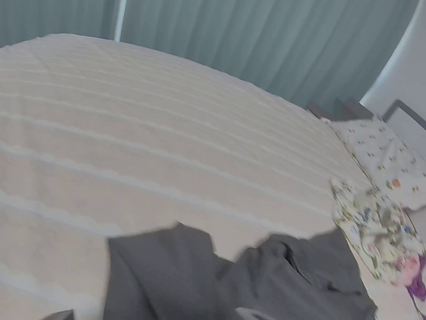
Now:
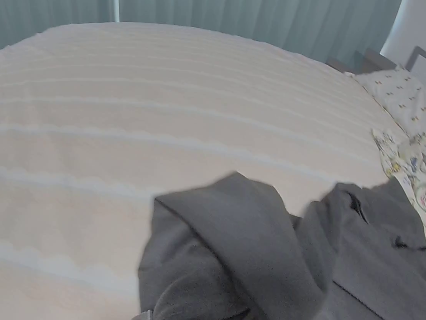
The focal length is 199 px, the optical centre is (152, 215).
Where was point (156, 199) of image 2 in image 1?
[110, 240]
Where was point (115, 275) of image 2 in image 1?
[67, 295]
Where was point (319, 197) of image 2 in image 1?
[255, 244]
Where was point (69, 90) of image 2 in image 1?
[54, 114]
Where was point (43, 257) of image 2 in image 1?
[11, 273]
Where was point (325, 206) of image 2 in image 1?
[258, 253]
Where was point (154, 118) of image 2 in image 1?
[123, 158]
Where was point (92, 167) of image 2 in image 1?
[61, 199]
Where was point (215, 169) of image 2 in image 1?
[165, 213]
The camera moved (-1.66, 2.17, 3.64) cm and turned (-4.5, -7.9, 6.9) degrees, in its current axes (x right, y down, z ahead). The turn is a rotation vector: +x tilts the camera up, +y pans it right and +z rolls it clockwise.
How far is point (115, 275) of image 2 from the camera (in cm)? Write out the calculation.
In image 1: (67, 295)
Lens distortion: too large to triangulate
Estimated depth ≈ 13.3 cm
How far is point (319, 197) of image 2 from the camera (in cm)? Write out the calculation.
In image 1: (255, 244)
Lens distortion: too large to triangulate
Estimated depth ≈ 17.9 cm
